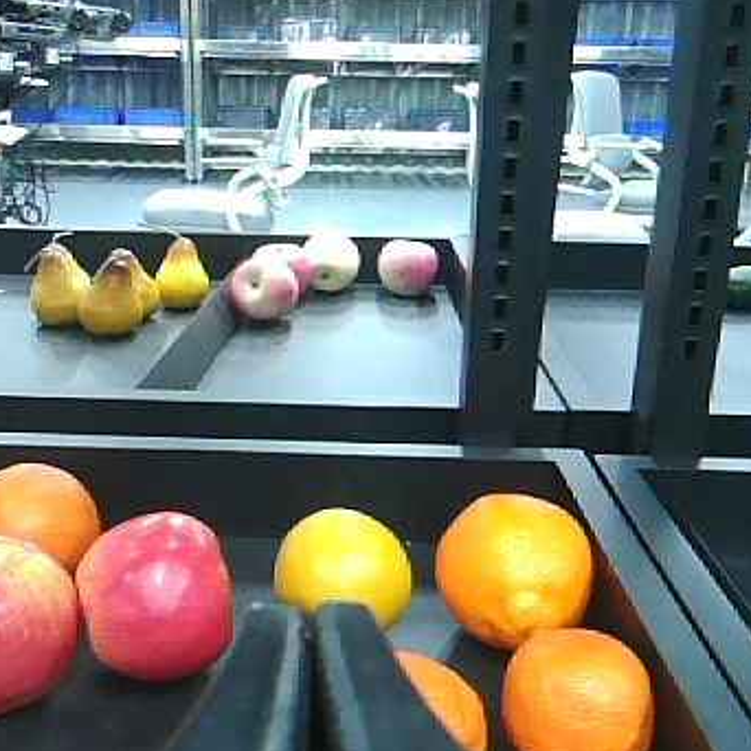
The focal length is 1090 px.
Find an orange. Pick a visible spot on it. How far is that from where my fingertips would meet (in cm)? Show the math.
Where the fingertips would meet: at (302, 685), depth ≈ 12.0 cm
Orange: at (576, 695), depth ≈ 53.0 cm
Forward = object depth - fingertip depth = 53.0 - 12.0 = 41.0 cm
Right of the fingertips ≈ 13.3 cm
Down from the fingertips ≈ 10.7 cm
Total distance = sqrt(forward^2 + right^2 + down^2) = sqrt(41.0^2 + 13.3^2 + 10.7^2) = 44.4 cm
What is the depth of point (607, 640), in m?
0.556
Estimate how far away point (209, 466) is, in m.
0.803
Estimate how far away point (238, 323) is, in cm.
135.1
